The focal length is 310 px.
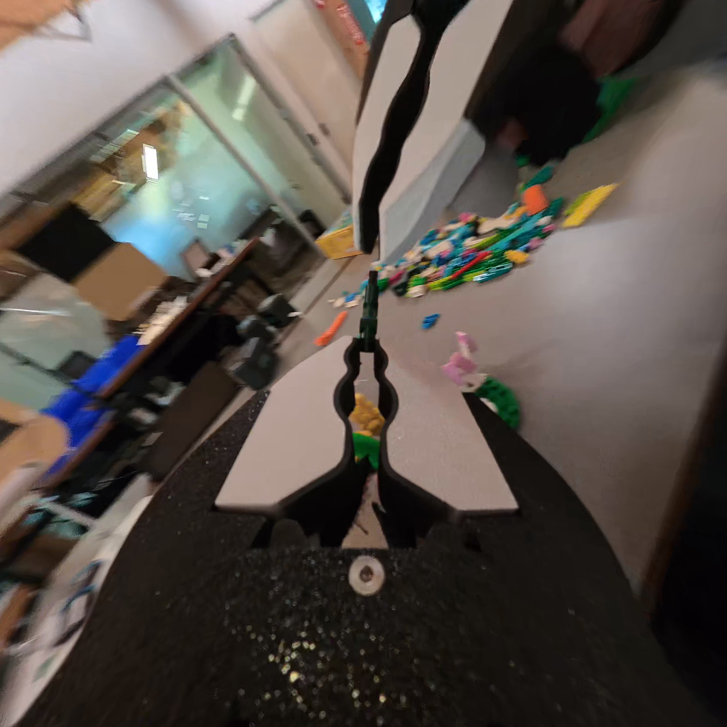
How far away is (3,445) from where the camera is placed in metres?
0.417

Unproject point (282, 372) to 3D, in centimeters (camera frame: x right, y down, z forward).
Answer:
(-13.6, 1.5, 50.9)

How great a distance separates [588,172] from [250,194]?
4.337 m

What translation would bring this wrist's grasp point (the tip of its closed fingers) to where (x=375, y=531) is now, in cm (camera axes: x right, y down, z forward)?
(0.7, 12.1, 5.8)

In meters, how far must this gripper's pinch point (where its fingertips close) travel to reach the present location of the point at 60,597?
0.727

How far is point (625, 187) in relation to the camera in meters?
0.267

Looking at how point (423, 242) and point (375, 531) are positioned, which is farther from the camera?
point (423, 242)

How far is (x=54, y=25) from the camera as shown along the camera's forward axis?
2.661 m

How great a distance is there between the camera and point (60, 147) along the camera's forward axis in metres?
2.766

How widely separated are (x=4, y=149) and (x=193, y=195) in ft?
4.689

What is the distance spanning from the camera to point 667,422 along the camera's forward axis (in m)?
0.144

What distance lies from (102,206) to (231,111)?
1928 mm

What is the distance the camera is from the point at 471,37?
100mm

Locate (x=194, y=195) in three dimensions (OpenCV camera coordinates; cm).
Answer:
(-194.3, -193.4, 351.2)

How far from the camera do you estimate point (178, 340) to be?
63.76 inches

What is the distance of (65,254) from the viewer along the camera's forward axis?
1.280 meters

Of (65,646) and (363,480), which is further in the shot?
(65,646)

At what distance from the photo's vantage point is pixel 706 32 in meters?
0.127

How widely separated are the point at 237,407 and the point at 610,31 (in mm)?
570

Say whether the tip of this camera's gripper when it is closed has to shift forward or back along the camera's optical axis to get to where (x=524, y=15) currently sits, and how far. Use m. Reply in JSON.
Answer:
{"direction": "back", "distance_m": 0.056}

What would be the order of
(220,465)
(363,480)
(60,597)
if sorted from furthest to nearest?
(60,597) > (363,480) > (220,465)

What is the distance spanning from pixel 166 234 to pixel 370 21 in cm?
429.2

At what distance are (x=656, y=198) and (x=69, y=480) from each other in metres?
2.166

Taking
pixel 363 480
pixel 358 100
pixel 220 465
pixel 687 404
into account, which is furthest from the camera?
pixel 358 100

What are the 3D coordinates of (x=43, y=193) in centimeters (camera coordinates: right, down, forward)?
(-300.6, -159.6, 286.7)

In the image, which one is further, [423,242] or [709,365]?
[423,242]

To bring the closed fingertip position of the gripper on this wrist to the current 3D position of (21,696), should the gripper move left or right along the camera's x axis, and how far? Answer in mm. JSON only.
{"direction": "left", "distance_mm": 410}
